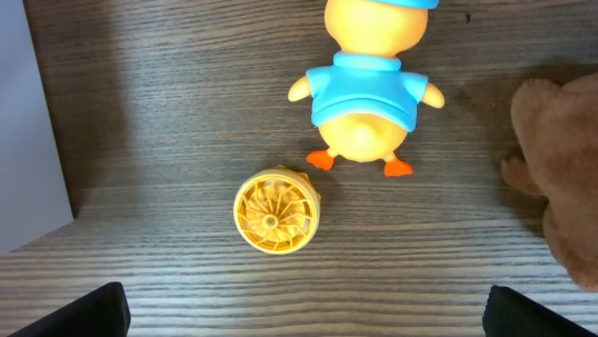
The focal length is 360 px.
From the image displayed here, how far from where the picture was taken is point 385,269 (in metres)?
0.235

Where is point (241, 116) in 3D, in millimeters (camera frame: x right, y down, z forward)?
(-36, -33, 227)

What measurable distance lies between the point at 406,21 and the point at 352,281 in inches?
6.42

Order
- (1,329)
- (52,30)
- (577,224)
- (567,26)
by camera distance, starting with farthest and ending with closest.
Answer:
(1,329)
(52,30)
(567,26)
(577,224)

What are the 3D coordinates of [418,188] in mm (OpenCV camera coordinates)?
(74, 12, 220)

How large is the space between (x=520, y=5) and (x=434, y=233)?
0.138 meters

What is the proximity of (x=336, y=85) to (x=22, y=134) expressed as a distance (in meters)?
0.193

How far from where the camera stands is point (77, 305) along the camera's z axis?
78mm

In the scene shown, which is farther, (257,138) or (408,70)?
(257,138)

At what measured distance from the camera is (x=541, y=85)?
0.179 meters

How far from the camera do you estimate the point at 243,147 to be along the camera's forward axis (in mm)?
231

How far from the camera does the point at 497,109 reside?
0.204 m

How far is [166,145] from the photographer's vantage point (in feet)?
0.782

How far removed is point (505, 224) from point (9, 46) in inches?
12.53

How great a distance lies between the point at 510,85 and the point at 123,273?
11.21 inches

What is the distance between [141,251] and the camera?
0.259 meters

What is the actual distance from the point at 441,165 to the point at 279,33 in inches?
4.90

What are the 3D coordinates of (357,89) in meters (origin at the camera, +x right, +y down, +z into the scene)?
(0.028, -0.038, 0.171)

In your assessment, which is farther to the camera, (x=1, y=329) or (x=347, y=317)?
(x=1, y=329)

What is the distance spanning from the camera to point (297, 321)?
0.254m

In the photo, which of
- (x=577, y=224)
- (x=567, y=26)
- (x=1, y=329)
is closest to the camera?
(x=577, y=224)

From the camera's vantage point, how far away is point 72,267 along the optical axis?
0.271 meters

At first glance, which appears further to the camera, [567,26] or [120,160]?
[120,160]
